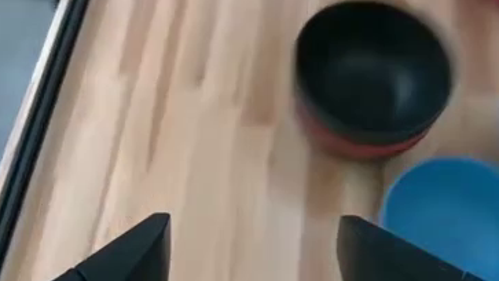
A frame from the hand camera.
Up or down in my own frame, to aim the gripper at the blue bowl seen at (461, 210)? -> Go down.
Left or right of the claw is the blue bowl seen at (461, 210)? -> Hmm, right.
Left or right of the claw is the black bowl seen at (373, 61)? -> Hmm, right.
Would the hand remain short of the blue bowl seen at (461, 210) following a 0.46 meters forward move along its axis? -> No.
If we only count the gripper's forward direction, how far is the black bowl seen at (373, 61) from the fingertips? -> 39.2 centimeters ahead.
